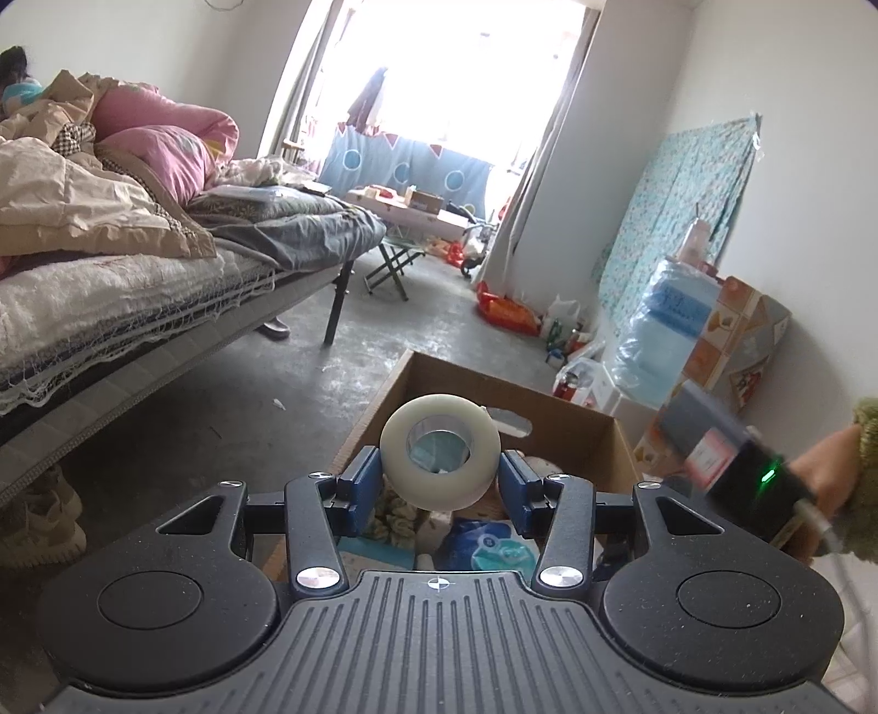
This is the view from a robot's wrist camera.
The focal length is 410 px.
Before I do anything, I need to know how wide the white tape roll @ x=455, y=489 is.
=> 4.0 centimetres.
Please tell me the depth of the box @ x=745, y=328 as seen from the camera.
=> 69.8 centimetres.
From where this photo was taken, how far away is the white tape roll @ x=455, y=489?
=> 13.0 centimetres.
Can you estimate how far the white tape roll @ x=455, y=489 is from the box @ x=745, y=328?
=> 85.9 centimetres.
